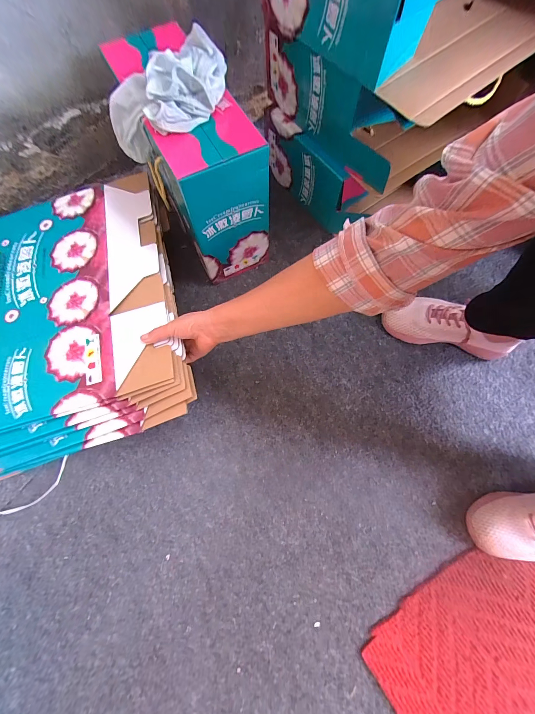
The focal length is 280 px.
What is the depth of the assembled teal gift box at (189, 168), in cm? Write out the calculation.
Opposite edges: (149, 29), (263, 262)
Real size ≈ 50.8 cm
Apparent size = √((263 - 149)² + (262 - 29)²) = 259 px
Distance from the camera = focal length × real size / apparent size = 280 × 50.8 / 259 = 54.9 cm
